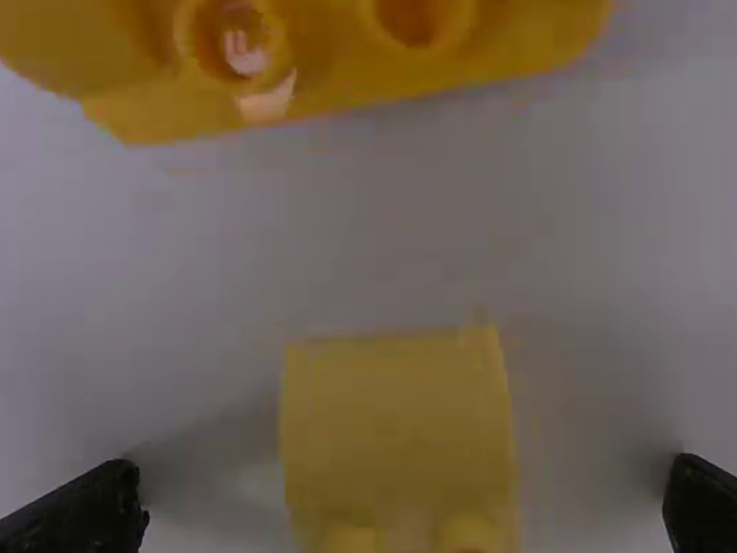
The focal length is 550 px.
What's the left-right separation from the fingertips to the yellow car @ (327, 28)? Answer in centimetres.
Answer: Left 0.7cm.
Which way is the small yellow brick @ (402, 437) from the hand, and how far along each of the hand's axes?
a) left 0.0cm, up 2.4cm, back 1.5cm
b) left 0.0cm, down 2.4cm, back 1.5cm
Answer: a)
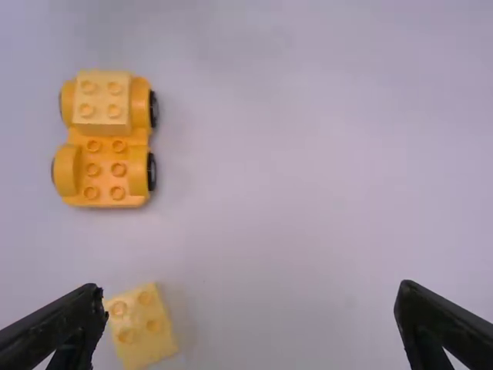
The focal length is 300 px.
What's the left-right separation from the fingertips to the pale yellow block @ (102, 104)?
a) right 9.2cm
b) left 9.2cm
Answer: b)
Which way is the loose block @ (142, 324) from the hand, and how far along each of the hand's axes?
a) left 6.3cm, down 7.8cm, forward 5.5cm
b) right 6.3cm, up 7.8cm, forward 5.5cm
c) left 6.3cm, up 7.8cm, forward 5.5cm
d) right 6.3cm, down 7.8cm, forward 5.5cm
Answer: a)
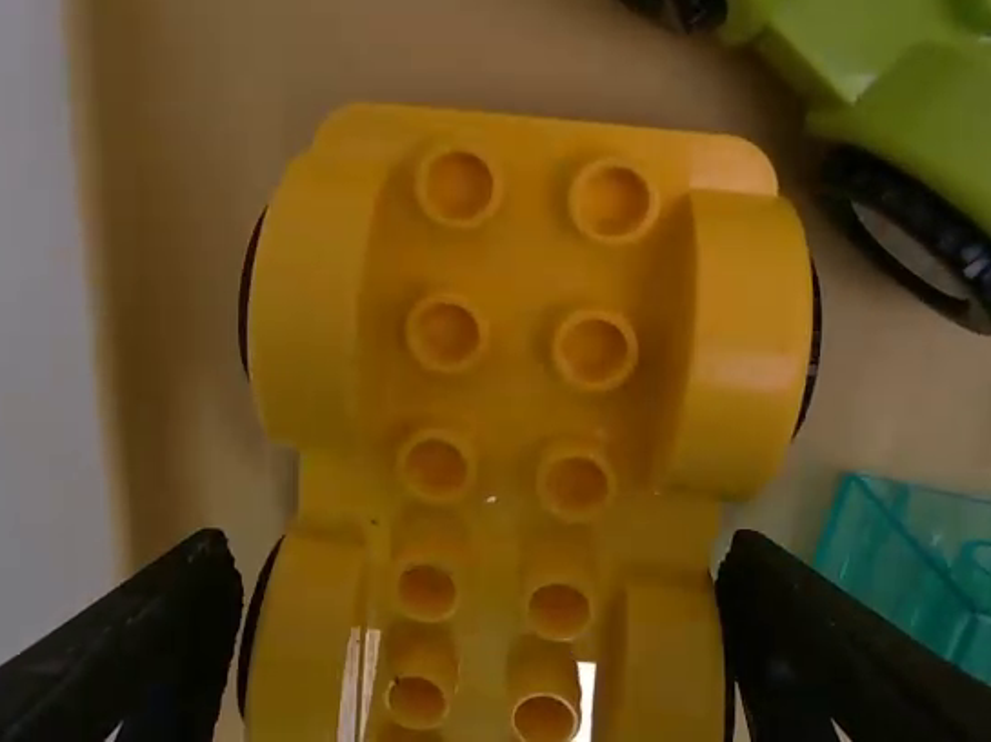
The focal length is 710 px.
What's the left-right separation from the fingertips to the teal brick @ (939, 568)?
a) left 6.1cm
b) right 6.1cm
Answer: b)
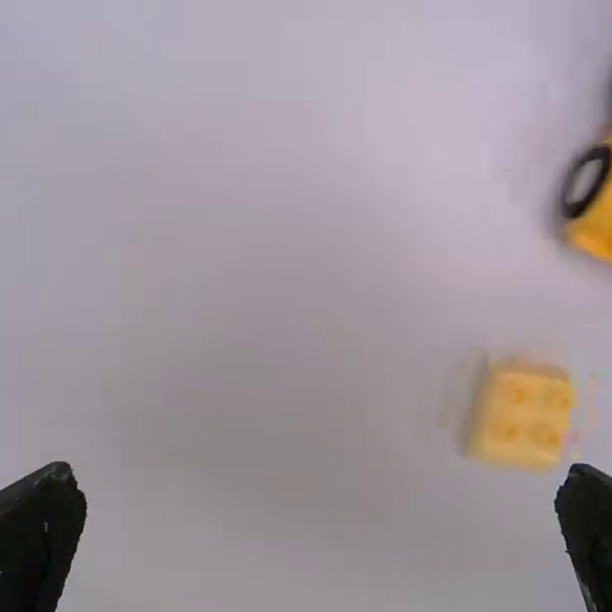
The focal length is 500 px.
What's the left-right separation from the fingertips to the yellow block @ (520, 415)?
a) left 8.3cm
b) right 8.3cm
Answer: b)
